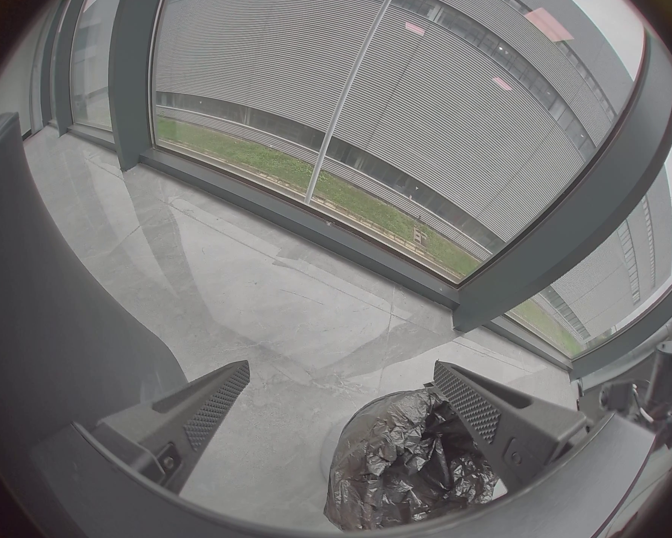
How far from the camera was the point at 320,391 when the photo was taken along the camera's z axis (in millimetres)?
374

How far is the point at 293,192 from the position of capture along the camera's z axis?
23.36 inches

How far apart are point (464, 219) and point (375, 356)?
1.474 feet

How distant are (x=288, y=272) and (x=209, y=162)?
0.51 meters

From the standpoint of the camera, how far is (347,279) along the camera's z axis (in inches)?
22.66

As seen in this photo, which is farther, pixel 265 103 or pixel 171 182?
pixel 171 182

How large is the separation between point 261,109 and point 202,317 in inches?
21.31

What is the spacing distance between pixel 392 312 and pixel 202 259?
54.6cm

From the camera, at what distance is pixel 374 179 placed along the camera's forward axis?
49.3cm

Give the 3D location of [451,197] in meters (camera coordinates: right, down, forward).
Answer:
(0.308, -0.189, 0.457)

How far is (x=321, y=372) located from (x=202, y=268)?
0.38 meters

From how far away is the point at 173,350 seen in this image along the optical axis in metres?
0.31

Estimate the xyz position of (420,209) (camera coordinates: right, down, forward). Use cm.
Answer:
(23.7, -16.6, 51.3)

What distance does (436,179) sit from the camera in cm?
43.6

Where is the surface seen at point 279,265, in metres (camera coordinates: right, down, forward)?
(-0.153, -0.010, 0.523)

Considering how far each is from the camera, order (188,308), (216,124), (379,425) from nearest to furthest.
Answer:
(379,425)
(188,308)
(216,124)

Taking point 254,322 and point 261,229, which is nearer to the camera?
point 254,322

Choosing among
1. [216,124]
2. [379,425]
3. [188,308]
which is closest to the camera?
[379,425]

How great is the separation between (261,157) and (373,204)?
371 mm

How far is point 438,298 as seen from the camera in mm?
636

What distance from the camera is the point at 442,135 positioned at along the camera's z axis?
1.166 ft

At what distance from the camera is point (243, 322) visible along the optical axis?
40.3cm
